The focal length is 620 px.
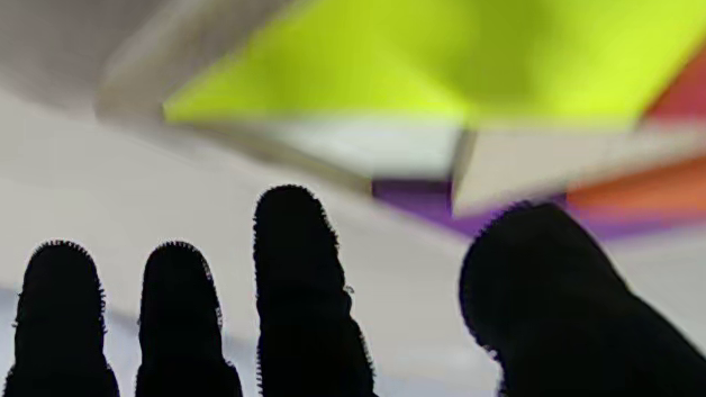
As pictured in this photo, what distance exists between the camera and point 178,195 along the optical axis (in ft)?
0.693

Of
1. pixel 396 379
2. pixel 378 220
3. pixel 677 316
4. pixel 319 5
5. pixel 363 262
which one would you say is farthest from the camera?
pixel 396 379

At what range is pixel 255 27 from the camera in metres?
0.103

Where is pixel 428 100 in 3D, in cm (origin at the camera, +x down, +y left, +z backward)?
(-1.9, -1.4, -12.4)

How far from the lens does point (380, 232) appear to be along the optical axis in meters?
0.244

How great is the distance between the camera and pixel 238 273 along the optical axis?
0.315 m

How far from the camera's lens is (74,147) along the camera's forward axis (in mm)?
176

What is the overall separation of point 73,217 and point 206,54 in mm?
160

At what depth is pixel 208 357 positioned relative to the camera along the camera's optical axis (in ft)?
0.388

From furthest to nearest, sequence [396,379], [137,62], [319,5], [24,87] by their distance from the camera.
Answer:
[396,379] → [24,87] → [137,62] → [319,5]

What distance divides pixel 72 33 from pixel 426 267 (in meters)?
0.198

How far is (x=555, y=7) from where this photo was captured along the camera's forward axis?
0.098 meters

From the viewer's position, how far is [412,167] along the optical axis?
0.174 m

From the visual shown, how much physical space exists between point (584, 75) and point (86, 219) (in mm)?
198

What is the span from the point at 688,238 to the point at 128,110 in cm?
18.9

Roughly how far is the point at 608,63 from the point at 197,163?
116mm

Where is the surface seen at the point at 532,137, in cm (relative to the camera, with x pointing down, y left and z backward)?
(-1.3, -3.7, -14.4)

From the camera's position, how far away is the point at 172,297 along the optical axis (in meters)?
0.124

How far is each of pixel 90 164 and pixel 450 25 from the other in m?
0.133

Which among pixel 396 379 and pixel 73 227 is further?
pixel 396 379

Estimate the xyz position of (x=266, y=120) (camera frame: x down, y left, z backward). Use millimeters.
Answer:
(-18, 21, -146)

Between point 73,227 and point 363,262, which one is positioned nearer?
point 73,227
